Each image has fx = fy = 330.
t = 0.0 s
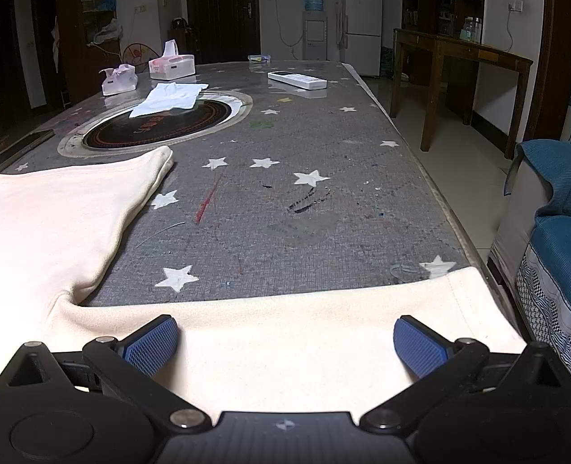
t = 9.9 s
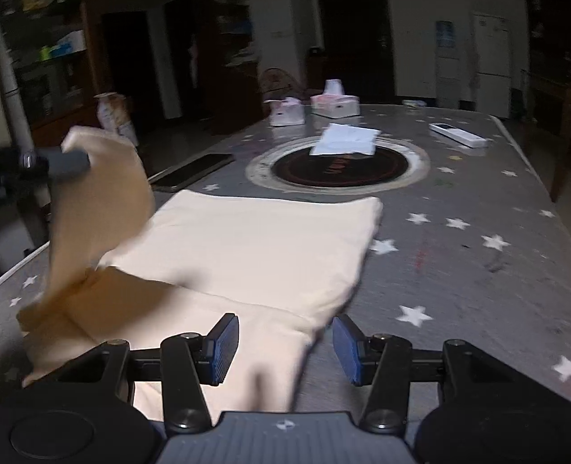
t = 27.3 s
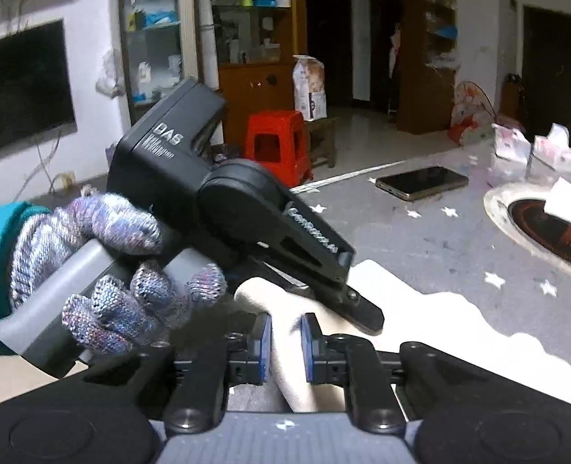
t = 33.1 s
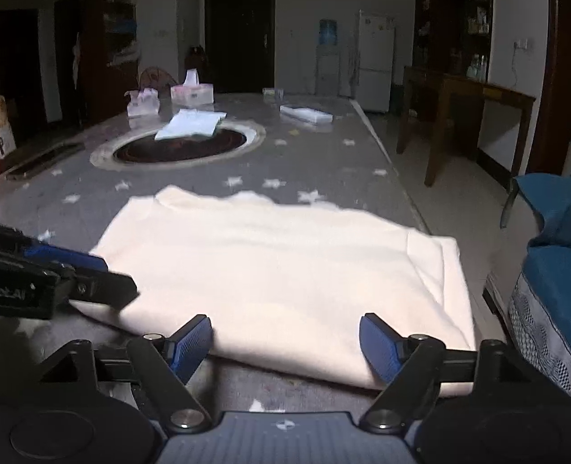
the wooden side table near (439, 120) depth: 192.5 cm
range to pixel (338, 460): 4.4 cm
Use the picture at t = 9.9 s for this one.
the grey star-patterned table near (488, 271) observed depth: 26.7 cm
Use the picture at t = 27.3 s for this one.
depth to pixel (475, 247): 34.3 cm
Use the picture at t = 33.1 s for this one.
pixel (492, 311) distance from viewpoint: 109.3 cm
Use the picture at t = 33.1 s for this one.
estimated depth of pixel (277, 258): 22.0 cm
